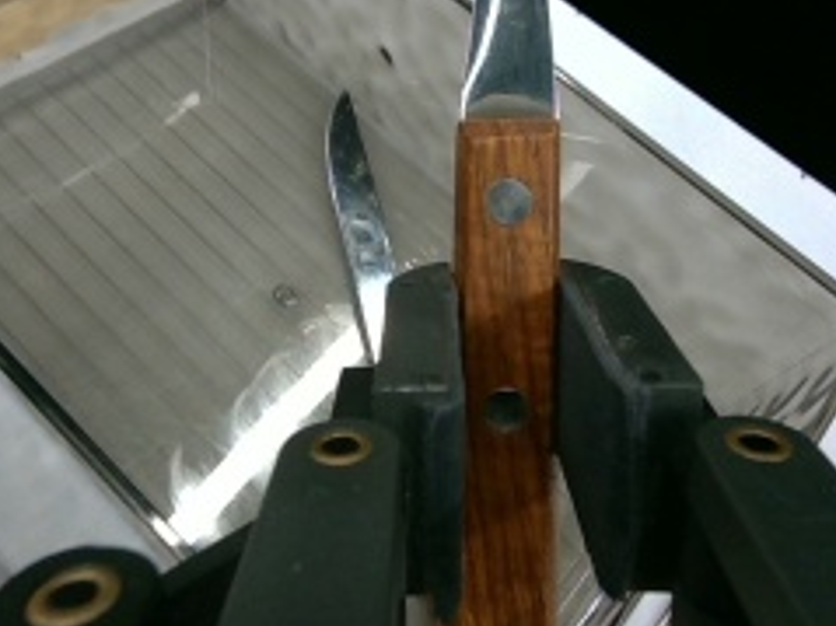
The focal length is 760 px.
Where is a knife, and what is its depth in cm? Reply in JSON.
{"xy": [505, 288], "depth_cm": 9.0}
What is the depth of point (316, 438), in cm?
6.9
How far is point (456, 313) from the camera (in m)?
0.088
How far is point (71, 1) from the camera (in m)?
0.261
